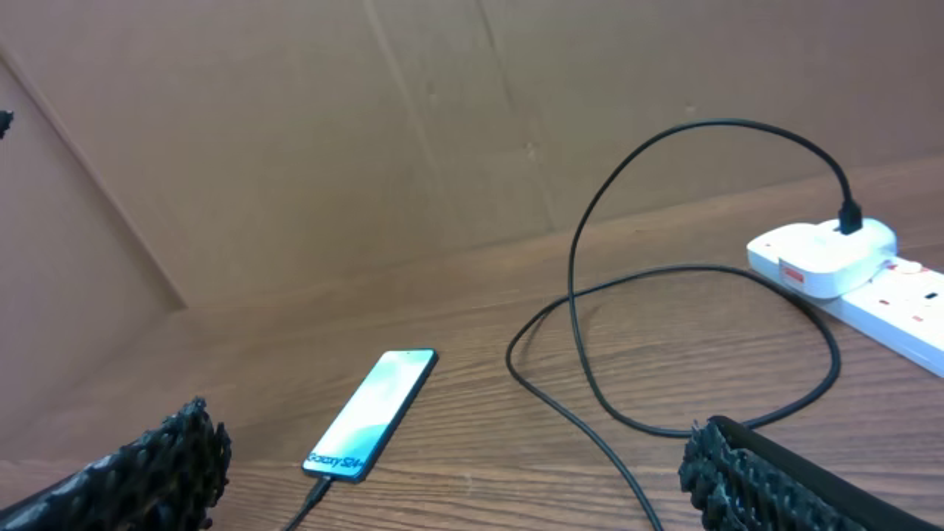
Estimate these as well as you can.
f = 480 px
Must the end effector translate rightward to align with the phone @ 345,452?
No

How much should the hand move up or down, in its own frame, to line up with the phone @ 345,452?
Down 262 mm

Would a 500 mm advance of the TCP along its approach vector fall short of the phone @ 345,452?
No

